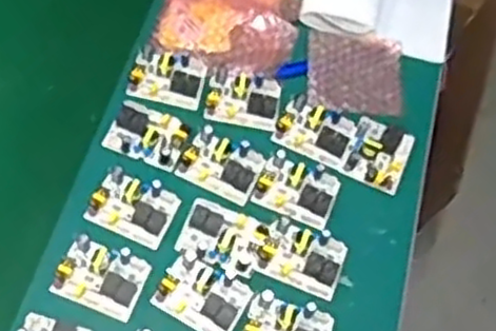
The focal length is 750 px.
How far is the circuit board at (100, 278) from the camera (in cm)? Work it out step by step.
Edges: (61, 259), (141, 292)
Actual span: about 8.3 cm
Span in pixels = sqrt((141 - 61)^2 + (292 - 259)^2) = 87 px
Depth = focal length * actual span / span in pixels = 750 * 8.3 / 87 = 71.6 cm
